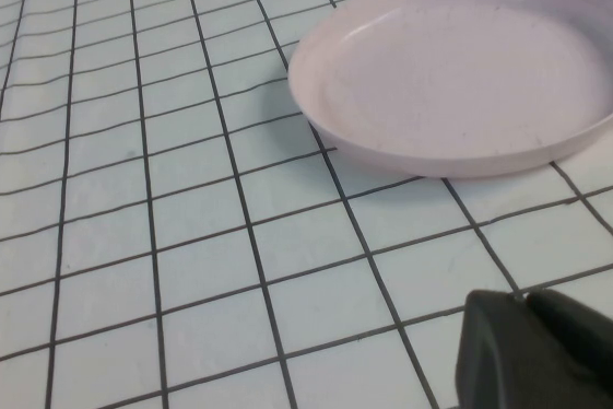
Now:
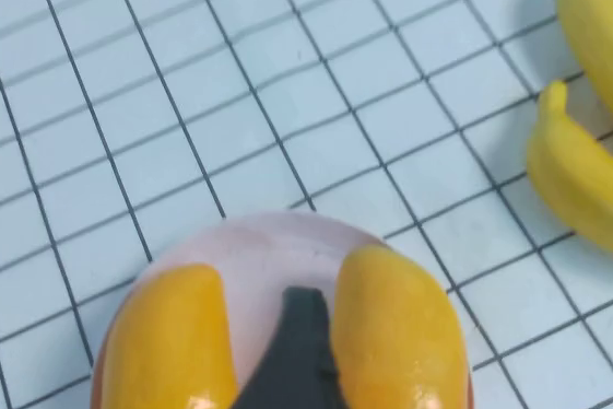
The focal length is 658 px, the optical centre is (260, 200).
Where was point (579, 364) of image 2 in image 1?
out of view
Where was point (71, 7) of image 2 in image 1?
out of view
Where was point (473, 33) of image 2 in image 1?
out of view
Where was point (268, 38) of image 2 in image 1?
out of view
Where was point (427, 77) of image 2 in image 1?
out of view
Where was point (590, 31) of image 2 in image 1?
out of view
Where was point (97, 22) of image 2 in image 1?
out of view
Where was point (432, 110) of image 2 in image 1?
out of view
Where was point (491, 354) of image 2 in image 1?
out of view
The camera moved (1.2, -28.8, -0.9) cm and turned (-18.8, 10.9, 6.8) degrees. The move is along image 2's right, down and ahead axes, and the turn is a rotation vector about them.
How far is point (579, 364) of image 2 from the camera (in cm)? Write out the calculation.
Same point in image 1: out of view, so can't triangulate
Depth by eye ~ 32.2 cm
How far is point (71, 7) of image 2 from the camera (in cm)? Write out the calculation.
Same point in image 1: out of view, so can't triangulate
Depth by eye ~ 46.3 cm
